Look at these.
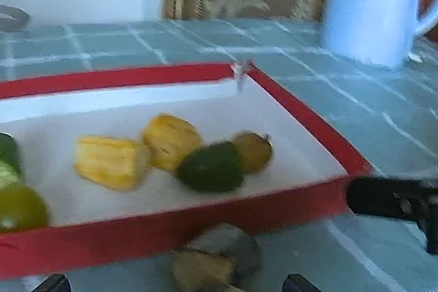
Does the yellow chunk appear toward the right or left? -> Left.
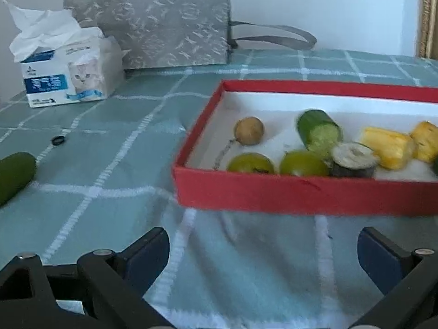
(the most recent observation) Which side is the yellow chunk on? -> Right.
